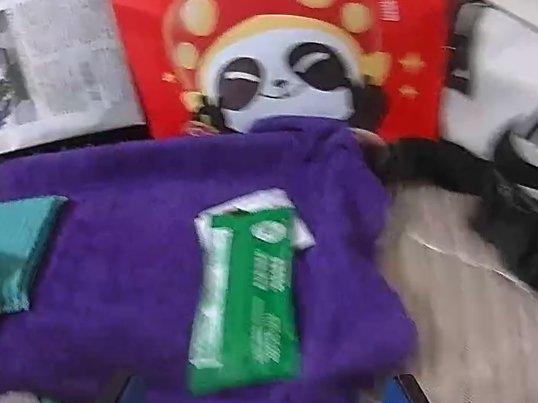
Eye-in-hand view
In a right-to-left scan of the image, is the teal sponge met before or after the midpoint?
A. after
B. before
A
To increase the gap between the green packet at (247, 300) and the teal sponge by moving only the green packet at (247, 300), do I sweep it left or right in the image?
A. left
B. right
B
